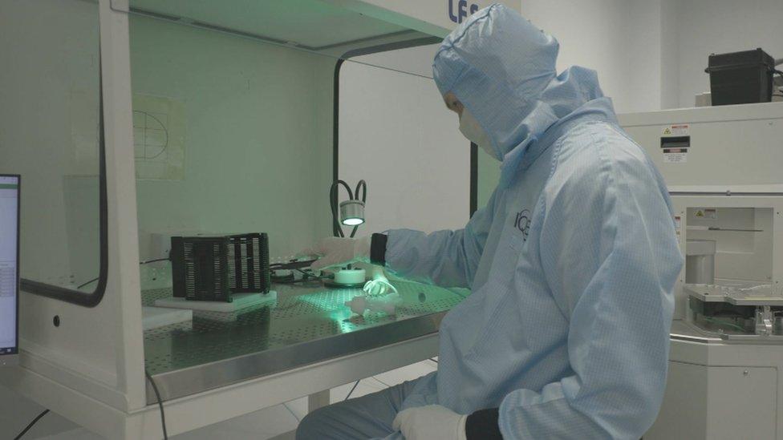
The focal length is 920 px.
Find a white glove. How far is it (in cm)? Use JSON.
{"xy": [340, 252], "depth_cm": 258.5}
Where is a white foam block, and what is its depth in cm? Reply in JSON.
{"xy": [219, 304], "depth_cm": 228.1}
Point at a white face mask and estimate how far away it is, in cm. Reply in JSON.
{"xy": [476, 133], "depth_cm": 210.6}
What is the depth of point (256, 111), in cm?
301.6
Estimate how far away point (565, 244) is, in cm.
179.9
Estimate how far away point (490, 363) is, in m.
1.903
